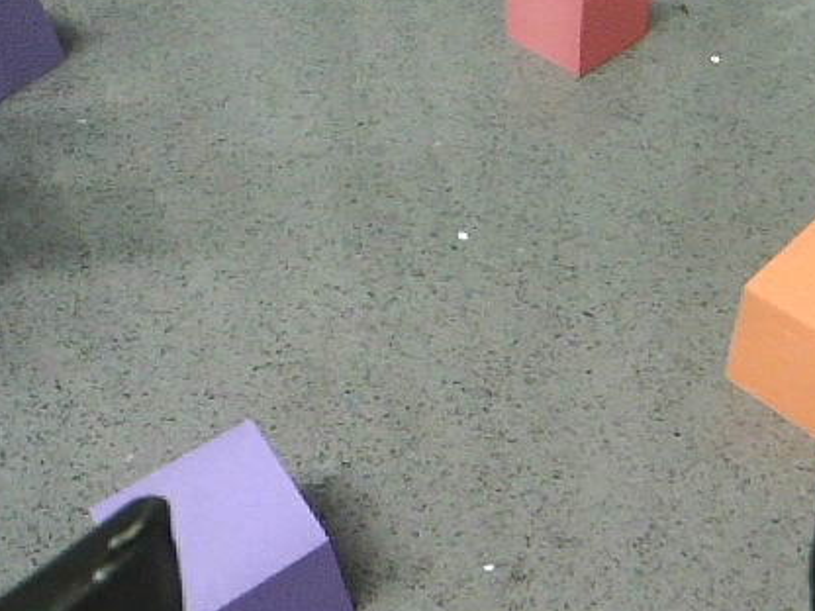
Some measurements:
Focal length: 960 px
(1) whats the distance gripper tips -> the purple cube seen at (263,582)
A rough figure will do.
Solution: Distance is 8 in.
